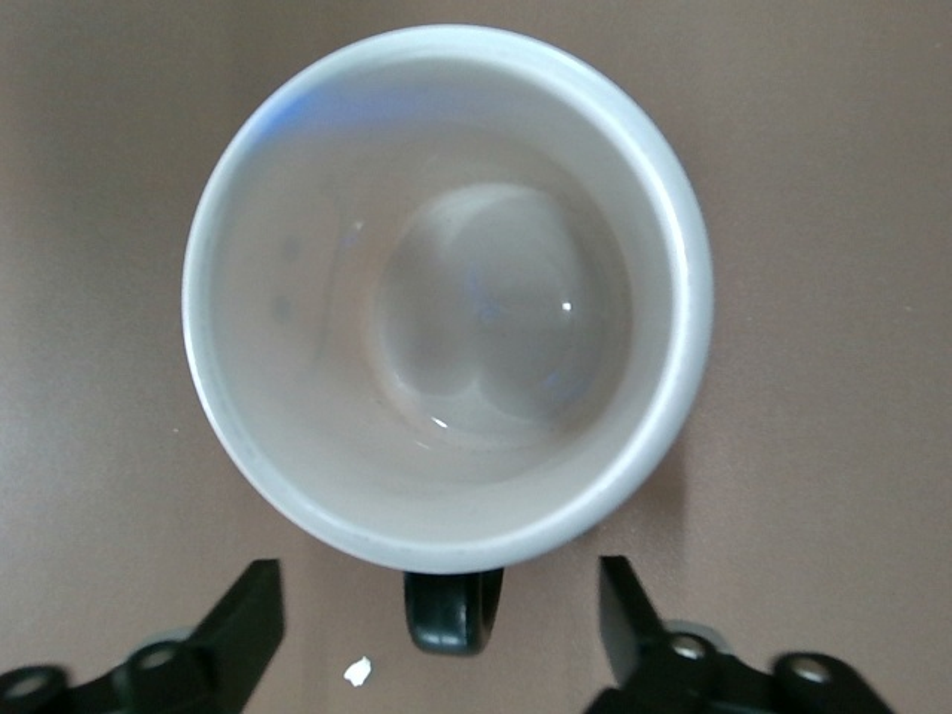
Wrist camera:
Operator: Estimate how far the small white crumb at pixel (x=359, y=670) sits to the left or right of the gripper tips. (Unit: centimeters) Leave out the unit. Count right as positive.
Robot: -3
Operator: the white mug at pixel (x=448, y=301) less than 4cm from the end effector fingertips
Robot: No.
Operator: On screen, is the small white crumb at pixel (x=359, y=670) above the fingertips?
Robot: No.
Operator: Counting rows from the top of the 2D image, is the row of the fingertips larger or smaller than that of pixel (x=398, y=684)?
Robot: Smaller.
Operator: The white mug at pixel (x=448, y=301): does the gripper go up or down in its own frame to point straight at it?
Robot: up
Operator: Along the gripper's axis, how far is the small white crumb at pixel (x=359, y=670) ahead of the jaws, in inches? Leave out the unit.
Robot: 1
